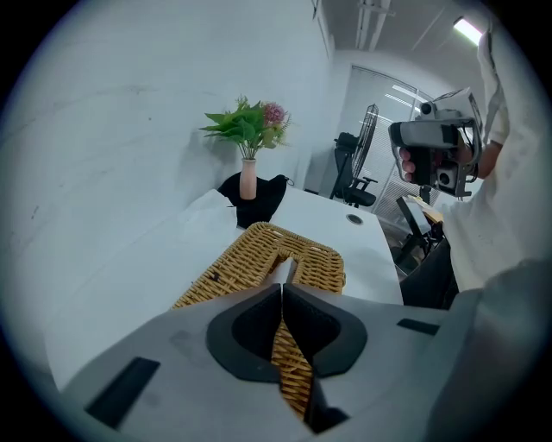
How far is the vase seen at (248,178) from where the picture was taken? Around 394 mm
what is distance of the spot at (380,268) to the camera Around 260 mm
Which of the spot at (373,205) and the tissue peak seen at (288,268) is at the front, depth-wise? The tissue peak seen at (288,268)
How far apart, point to point, are the tissue peak seen at (288,268) and the vase seen at (248,178)? Around 329 mm
What's the depth of the spot at (261,297) in this frame? Around 84 mm
Depth check: is the spot at (187,205) in front of the spot at (301,172) from the camera's point of view? (Y/N) Y
distance camera the spot at (388,232) Around 1908 mm
If I'm looking through this camera, how far away is the spot at (227,133)? Around 266 mm
